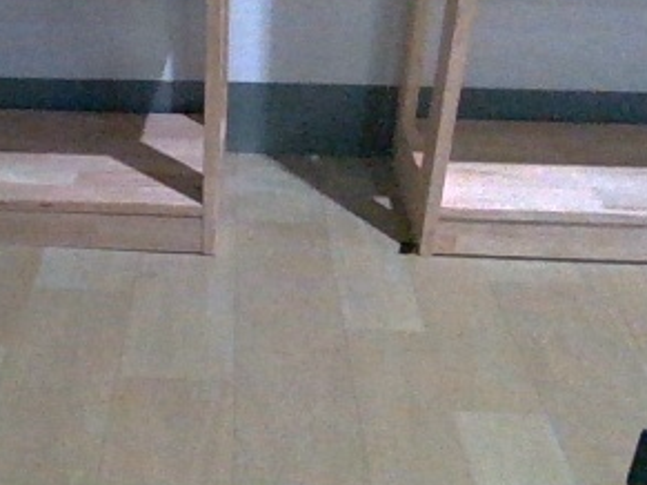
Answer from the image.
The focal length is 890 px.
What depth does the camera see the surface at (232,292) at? approx. 1053 mm
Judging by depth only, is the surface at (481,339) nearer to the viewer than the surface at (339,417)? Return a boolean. false
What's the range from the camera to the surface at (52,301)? approx. 999 mm
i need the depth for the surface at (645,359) approx. 1015 mm
